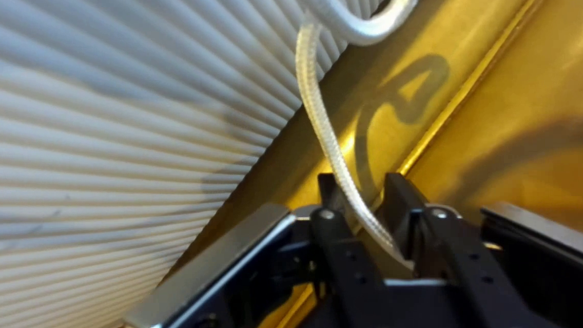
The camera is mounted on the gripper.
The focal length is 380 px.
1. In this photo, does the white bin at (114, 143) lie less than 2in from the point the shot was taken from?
no
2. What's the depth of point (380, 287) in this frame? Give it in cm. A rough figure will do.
9cm, roughly.
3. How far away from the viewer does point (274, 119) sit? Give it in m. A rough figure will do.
Maybe 0.19m.
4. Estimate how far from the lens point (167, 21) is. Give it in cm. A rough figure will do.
10cm or so.
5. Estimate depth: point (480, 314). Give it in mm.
Approximately 76mm.
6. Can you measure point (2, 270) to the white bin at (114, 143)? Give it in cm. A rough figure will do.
5cm
